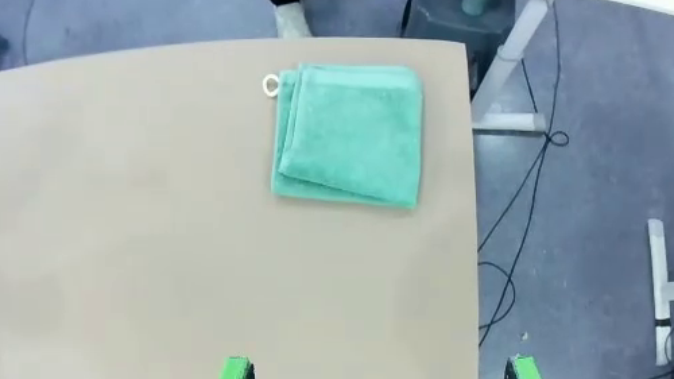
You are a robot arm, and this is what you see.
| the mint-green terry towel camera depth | 58.4 cm. |
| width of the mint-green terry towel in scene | 18.3 cm. |
